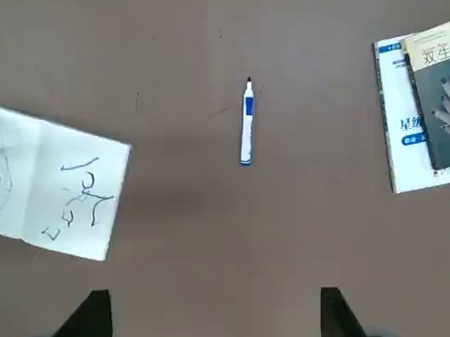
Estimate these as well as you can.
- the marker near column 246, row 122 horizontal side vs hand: Right
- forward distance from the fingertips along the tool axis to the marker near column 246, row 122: 41.0 cm
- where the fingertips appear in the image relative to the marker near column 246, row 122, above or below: Below
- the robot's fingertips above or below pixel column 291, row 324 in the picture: Above
